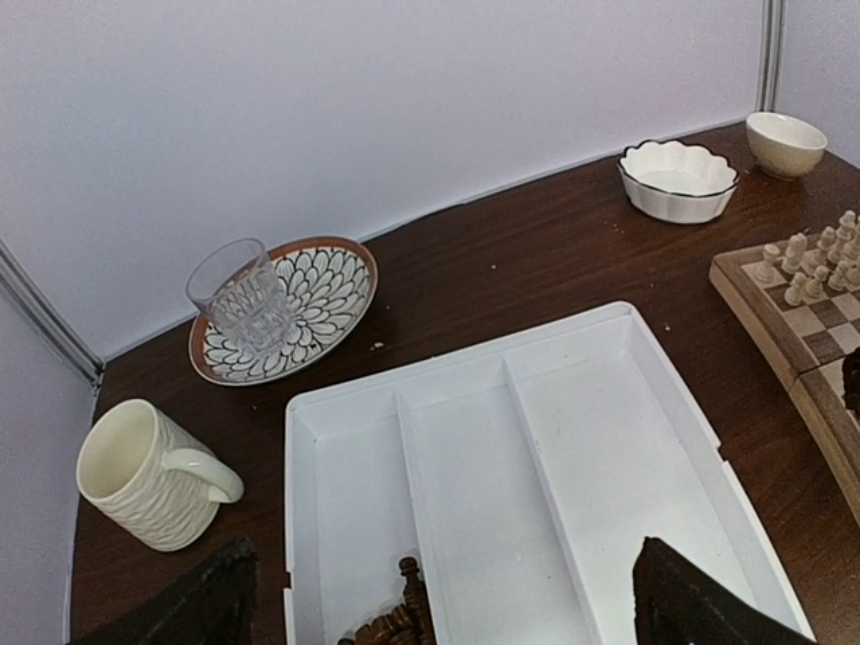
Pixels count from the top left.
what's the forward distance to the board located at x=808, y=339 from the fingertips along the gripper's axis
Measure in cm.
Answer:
18.8 cm
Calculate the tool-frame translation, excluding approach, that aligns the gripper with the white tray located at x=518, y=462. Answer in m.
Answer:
0.048 m to the right / 0.112 m down
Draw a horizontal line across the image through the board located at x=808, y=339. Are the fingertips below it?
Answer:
yes
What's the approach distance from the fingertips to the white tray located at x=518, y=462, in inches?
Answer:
6.7 in
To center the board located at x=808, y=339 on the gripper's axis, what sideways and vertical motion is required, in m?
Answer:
0.281 m to the right / 0.028 m down
